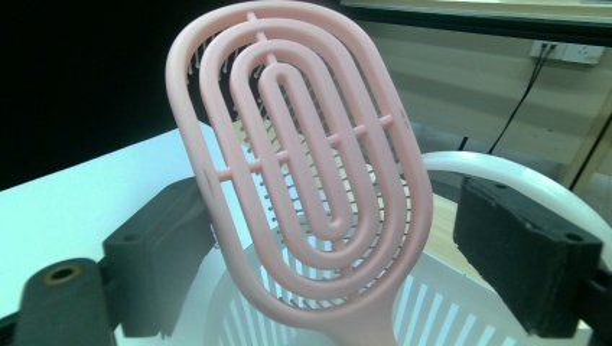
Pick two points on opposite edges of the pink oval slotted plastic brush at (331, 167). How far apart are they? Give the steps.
True span: about 5.1 cm
Opposite edges: (210, 210), (413, 139)
Apparent span = sqrt((413 - 210)^2 + (210 - 139)^2) = 215 px
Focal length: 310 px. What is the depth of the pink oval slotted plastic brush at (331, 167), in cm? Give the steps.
Depth = focal length * true span / apparent span = 310 * 5.1 / 215 = 7.4 cm
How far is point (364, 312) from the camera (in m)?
0.082
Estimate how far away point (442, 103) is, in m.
1.294
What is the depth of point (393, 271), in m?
0.082
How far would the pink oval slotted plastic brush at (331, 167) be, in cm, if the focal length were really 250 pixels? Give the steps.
Depth = focal length * true span / apparent span = 250 * 5.1 / 215 = 5.9 cm
